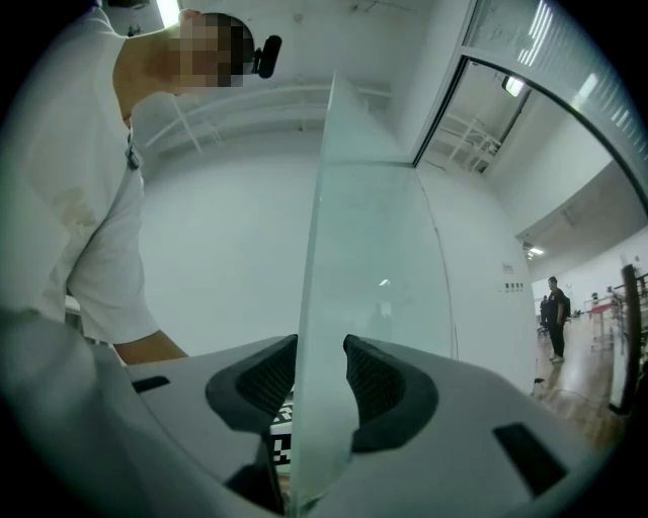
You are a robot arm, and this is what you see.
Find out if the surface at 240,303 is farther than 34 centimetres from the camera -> yes
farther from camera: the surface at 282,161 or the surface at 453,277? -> the surface at 282,161
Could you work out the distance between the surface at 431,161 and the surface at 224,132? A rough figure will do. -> around 257 centimetres
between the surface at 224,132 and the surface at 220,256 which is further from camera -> the surface at 224,132
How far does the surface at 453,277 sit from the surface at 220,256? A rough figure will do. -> around 142 centimetres
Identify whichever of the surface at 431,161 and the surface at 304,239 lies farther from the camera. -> the surface at 431,161
